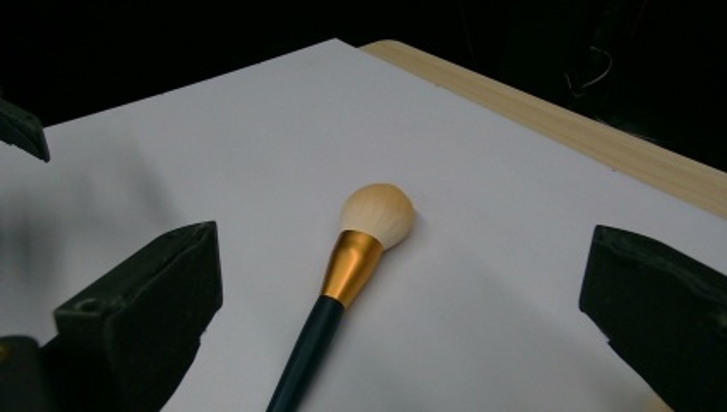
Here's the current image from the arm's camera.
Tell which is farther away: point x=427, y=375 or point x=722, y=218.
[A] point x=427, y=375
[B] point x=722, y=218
B
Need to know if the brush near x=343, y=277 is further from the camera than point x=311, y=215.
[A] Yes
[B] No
B
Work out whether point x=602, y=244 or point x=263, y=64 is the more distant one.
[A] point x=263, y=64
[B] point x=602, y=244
A
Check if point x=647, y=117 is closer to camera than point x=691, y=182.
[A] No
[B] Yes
A
